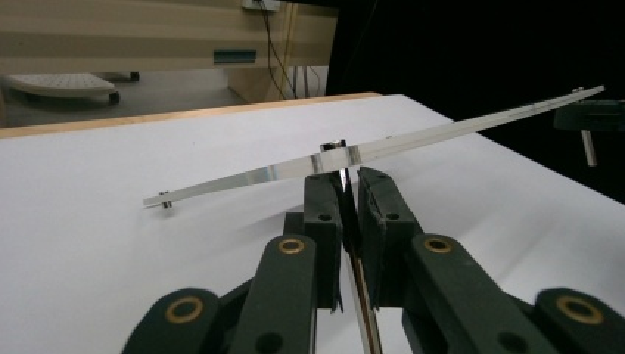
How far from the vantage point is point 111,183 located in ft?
0.94

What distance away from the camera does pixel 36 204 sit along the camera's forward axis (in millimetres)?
252

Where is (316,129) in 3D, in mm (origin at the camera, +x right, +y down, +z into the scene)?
(5, -69, 456)

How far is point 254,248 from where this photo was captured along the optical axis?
0.26 metres

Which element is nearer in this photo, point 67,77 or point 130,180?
point 130,180

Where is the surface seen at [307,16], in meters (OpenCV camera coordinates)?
(-0.026, -0.753, 1.498)

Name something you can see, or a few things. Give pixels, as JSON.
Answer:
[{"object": "metal standoff pin", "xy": [339, 173]}]

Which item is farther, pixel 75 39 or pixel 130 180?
pixel 75 39

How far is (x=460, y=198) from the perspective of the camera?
1.242ft

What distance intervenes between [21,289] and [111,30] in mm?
1193

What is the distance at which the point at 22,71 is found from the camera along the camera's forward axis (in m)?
1.03

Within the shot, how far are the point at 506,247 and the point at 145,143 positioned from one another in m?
0.39

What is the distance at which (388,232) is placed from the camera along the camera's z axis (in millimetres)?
74

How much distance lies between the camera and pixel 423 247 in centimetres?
6.7

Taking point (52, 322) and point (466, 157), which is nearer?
point (52, 322)

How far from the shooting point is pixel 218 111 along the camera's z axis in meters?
0.47

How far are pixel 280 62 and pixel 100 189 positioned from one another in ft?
4.62

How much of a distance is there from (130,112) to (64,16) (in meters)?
0.57
